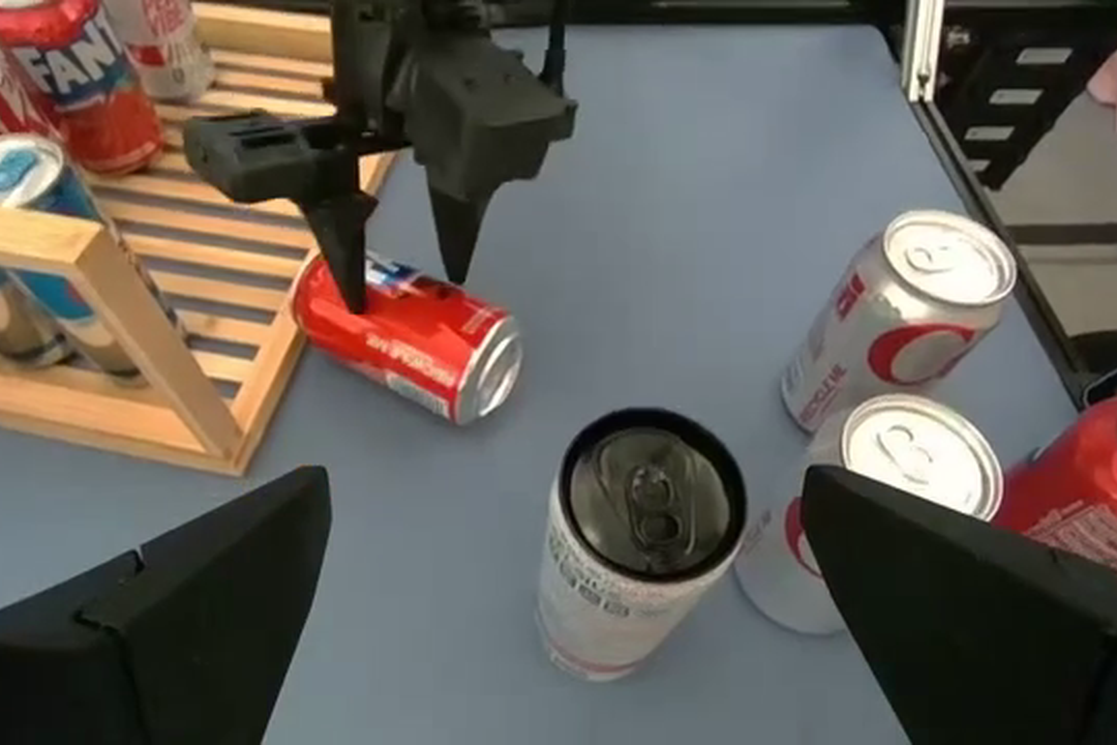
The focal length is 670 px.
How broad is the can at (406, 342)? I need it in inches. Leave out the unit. 2.5
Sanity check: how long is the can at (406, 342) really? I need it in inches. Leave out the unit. 5.2
